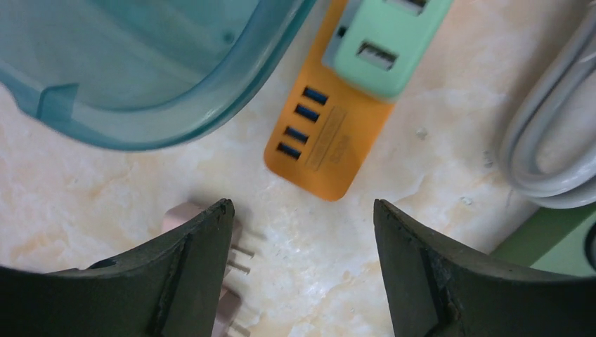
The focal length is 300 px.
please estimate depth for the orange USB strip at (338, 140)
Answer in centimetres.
roughly 14.9 cm
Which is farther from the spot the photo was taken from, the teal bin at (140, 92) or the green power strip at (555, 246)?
the teal bin
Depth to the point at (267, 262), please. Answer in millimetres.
roughly 209 mm
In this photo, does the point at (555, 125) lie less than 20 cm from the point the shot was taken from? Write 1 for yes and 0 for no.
1
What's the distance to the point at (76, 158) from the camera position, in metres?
roughly 0.230 m
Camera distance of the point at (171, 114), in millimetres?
roughly 108 mm
